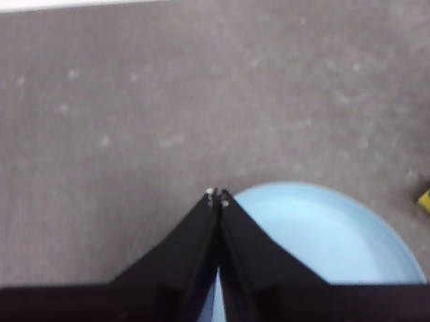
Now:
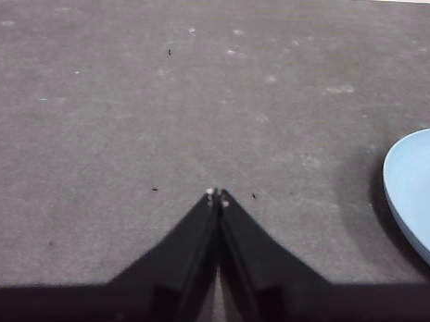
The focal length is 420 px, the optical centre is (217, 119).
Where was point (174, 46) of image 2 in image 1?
[1, 113]
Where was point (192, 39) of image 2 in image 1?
[21, 97]
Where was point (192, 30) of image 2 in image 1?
[21, 81]
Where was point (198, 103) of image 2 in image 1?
[27, 197]
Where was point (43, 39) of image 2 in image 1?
out of view
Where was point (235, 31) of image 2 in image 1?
[70, 74]
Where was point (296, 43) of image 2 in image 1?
[133, 79]
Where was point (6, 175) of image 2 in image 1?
out of view
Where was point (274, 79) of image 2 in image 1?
[108, 140]
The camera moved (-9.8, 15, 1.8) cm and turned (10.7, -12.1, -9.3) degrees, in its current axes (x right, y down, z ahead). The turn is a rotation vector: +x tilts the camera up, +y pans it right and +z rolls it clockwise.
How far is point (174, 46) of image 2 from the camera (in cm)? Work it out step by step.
Same point in image 1: (1, 113)
Lens distortion: small
With the camera's turn undone = (1, 113) rotated by (-10.7, 12.1, 9.3) degrees = (100, 164)
Parallax in y = 164 - 46 = 118 px
Pixels from centre = 164 - 119 = 45 px
Depth = (focal length · move down - pixels from centre · move ahead) / parallax = (420 · 15 - 45 · 1.8) / 118 = (6300 - 81) / 118 = 6219 / 118 = 52.7 cm
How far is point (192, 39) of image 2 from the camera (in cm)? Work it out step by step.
Same point in image 1: (21, 97)
Lens distortion: small
With the camera's turn undone = (21, 97) rotated by (-10.7, 12.1, 9.3) degrees = (120, 152)
Parallax in y = 152 - 39 = 113 px
Pixels from centre = 152 - 119 = 33 px
Depth = (focal length · move down - pixels from centre · move ahead) / parallax = (420 · 15 - 33 · 1.8) / 113 = (6300 - 59.4) / 113 = 6240.6 / 113 = 55.2 cm
